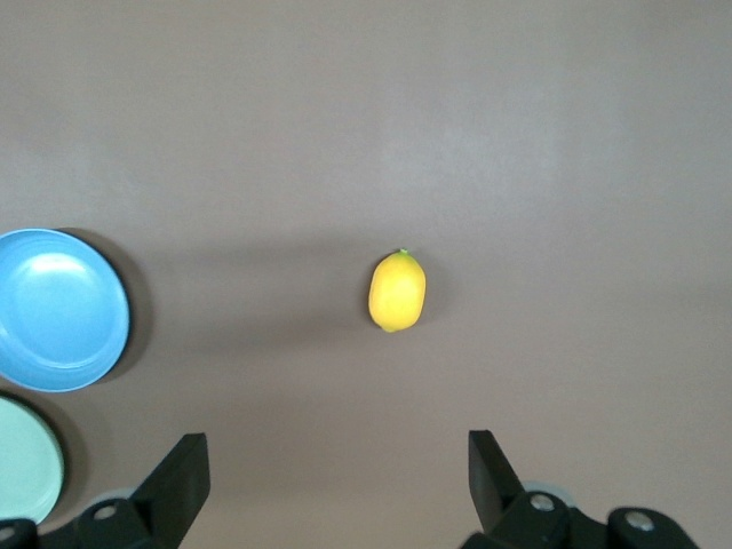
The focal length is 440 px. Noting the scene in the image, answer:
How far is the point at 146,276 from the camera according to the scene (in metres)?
0.525

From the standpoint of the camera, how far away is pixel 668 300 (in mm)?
509

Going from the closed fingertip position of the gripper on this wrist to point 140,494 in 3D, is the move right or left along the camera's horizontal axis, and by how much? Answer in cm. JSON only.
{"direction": "left", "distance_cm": 4.9}

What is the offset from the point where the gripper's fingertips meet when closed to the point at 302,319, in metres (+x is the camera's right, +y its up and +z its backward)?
(-0.068, 0.008, -0.363)

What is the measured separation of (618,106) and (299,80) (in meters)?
0.350

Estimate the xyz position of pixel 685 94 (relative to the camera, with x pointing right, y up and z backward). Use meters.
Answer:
(0.343, 0.197, -0.474)

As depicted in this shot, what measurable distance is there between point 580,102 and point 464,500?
49.1 centimetres

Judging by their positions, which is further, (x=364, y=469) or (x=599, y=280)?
(x=364, y=469)

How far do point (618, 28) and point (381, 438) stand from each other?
53.4cm

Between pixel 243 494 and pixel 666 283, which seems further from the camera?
pixel 243 494

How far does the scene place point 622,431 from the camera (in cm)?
53.5

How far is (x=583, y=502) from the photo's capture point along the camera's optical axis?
1.806ft

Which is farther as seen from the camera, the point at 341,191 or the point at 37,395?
the point at 37,395

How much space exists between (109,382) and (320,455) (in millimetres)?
279

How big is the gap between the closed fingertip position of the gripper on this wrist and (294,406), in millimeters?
401

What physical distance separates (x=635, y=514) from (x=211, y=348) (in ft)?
1.662

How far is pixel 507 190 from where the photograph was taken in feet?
1.628

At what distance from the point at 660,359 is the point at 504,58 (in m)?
0.391

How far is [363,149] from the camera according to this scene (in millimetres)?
495

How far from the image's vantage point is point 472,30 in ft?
1.548

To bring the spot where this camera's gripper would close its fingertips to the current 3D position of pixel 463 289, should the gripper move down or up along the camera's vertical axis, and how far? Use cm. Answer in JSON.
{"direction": "up", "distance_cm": 4.4}

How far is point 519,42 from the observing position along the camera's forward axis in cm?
47.2

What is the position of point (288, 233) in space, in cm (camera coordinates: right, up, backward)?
(-9.2, 4.9, -51.2)

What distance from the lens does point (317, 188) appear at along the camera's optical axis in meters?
0.503

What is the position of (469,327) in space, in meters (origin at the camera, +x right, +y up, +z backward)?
(0.118, -0.060, -0.522)
